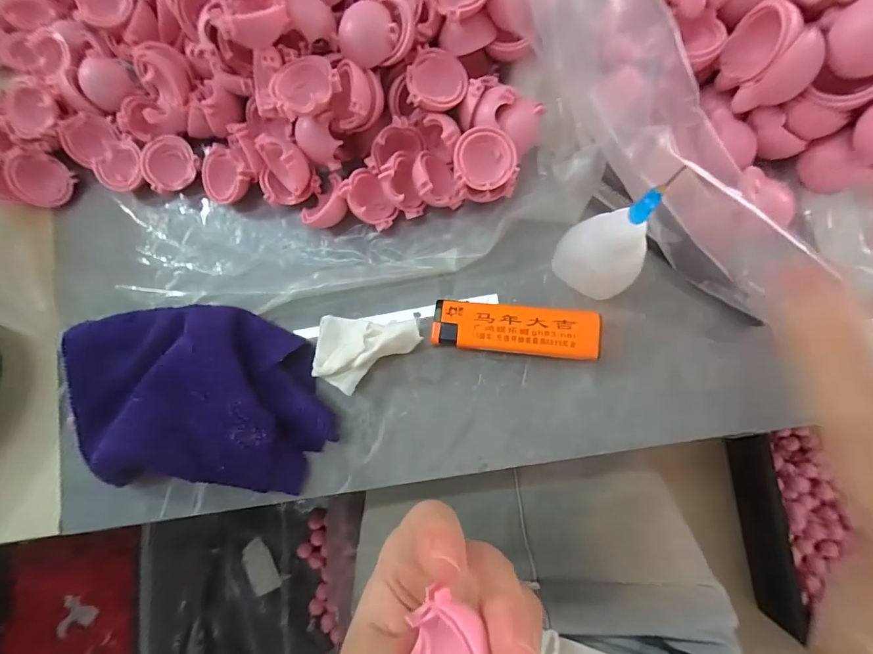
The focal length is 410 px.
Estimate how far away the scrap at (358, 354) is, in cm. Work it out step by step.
Edge pixels: (316, 342), (420, 342)
Actual span ≈ 5.2 cm
Apparent span = 420 - 316 = 104 px
Distance from the camera = focal length * actual span / apparent span = 410 * 5.2 / 104 = 20.5 cm
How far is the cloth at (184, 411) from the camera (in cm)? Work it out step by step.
Edge pixels: (69, 403), (336, 415)
Actual span ≈ 13.3 cm
Apparent span = sqrt((336 - 69)^2 + (415 - 403)^2) = 267 px
Distance from the camera = focal length * actual span / apparent span = 410 * 13.3 / 267 = 20.4 cm
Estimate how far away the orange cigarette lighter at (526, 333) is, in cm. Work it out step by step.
Edge pixels: (432, 323), (601, 337)
Actual span ≈ 8.3 cm
Apparent span = sqrt((601 - 432)^2 + (337 - 323)^2) = 170 px
Distance from the camera = focal length * actual span / apparent span = 410 * 8.3 / 170 = 20.0 cm
